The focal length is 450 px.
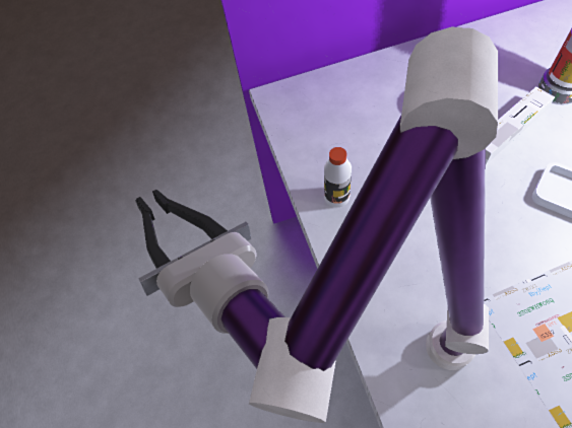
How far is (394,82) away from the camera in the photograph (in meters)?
1.024

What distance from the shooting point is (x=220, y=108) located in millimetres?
2006

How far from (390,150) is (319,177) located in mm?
634

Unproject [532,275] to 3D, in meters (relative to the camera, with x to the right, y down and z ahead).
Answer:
(0.419, 0.105, 0.771)

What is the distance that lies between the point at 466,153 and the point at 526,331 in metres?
0.569

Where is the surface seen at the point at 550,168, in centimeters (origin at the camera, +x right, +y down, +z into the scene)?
(49.3, -8.4, 85.0)

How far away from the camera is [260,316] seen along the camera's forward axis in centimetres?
33.3

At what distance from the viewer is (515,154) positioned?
0.898 meters

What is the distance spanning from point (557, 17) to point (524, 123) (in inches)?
15.36

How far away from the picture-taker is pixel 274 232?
65.42 inches

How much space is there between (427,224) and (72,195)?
4.975 ft

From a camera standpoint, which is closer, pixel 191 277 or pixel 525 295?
pixel 191 277

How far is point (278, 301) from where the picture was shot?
1.525 meters

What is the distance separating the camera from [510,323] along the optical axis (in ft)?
2.407

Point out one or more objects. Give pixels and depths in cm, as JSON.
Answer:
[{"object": "tray", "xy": [568, 192], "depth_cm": 84.2}, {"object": "box", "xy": [518, 120], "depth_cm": 89.3}, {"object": "bottle", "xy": [337, 177], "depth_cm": 78.8}]

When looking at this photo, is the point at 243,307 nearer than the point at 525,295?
Yes

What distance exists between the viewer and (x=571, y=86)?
917 mm

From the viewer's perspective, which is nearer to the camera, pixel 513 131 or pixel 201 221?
pixel 201 221
